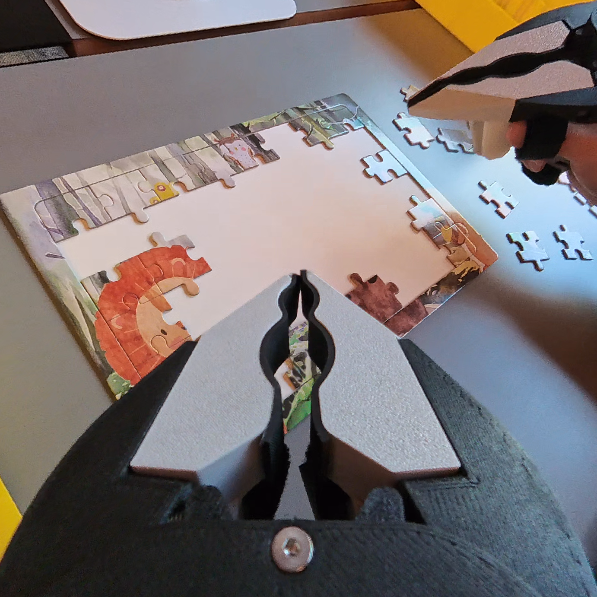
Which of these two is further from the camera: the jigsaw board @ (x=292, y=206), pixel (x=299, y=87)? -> pixel (x=299, y=87)
